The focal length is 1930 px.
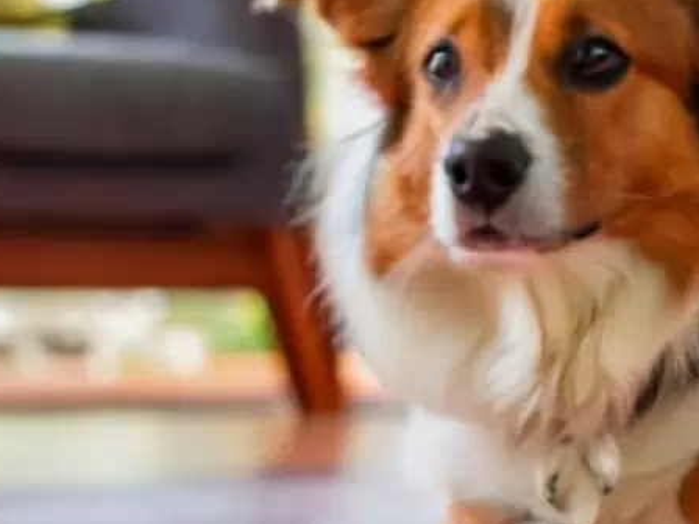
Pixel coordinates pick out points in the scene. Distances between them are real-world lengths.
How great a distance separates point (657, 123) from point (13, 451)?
7.39ft

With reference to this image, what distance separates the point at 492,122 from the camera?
1.57 metres

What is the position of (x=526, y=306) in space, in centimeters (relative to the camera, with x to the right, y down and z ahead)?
(16, 4, 171)

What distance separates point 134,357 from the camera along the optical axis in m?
6.31

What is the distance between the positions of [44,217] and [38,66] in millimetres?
424

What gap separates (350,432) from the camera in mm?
4043

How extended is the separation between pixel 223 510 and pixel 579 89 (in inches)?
48.5

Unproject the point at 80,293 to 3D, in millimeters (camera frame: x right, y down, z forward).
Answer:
(-820, 98, 5990)

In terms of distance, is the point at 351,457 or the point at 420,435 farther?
the point at 351,457

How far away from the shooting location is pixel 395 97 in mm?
1820

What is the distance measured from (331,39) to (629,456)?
1.92ft

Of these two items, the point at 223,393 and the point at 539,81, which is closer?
the point at 539,81

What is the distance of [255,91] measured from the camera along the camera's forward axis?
4.17m

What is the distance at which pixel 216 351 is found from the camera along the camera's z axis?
21.2ft

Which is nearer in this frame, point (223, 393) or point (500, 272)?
point (500, 272)

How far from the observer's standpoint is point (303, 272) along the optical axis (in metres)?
4.49

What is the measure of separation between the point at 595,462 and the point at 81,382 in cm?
431

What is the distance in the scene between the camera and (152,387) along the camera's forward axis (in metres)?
5.62

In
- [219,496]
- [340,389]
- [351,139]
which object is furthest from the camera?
[340,389]

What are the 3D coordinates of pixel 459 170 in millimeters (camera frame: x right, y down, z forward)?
(89, -74, 1565)

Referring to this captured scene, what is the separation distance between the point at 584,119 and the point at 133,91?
2.42 meters

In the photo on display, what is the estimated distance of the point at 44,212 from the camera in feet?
13.4

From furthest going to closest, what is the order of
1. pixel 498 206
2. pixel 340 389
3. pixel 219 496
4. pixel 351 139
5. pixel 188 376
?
1. pixel 188 376
2. pixel 340 389
3. pixel 219 496
4. pixel 351 139
5. pixel 498 206
